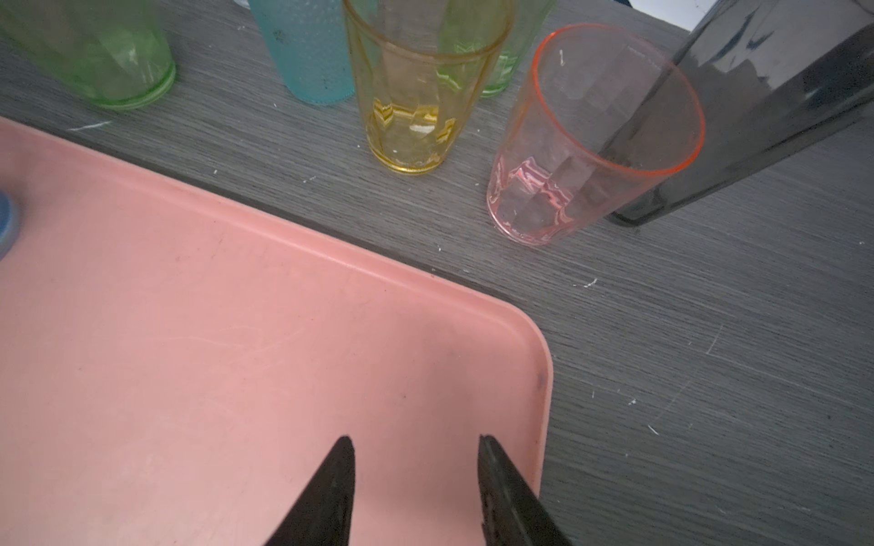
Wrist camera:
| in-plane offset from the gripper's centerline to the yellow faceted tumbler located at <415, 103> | Left 0.0 cm and up 9.1 cm |
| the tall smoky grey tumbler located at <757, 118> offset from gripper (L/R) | Right 15.5 cm |
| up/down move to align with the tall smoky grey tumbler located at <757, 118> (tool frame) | Up 8.5 cm |
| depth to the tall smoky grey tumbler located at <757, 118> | 13.8 cm |
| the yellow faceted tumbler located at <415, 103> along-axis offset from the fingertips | 11.6 cm |
